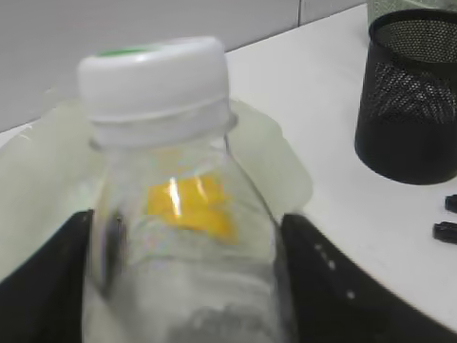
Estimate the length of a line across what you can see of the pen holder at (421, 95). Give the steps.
Physical size ≈ 12.5 cm
Edges: (409, 182), (433, 10)
Size in the image = sqrt((433 - 409)^2 + (182 - 10)^2) = 174 px
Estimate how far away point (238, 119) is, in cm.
33.3
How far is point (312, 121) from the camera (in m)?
0.406
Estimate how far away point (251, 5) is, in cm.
51.7
